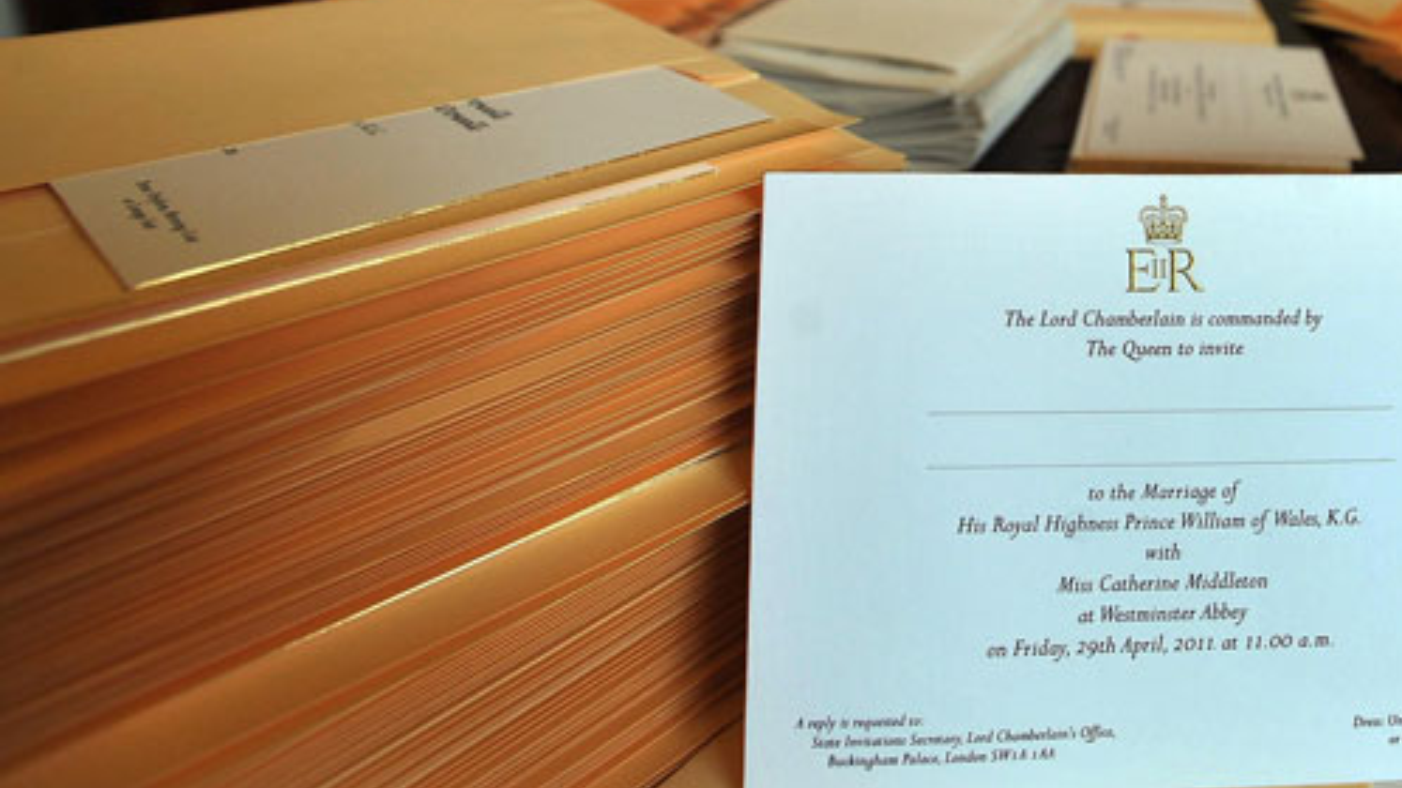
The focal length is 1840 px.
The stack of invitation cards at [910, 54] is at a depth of 105.5 cm.
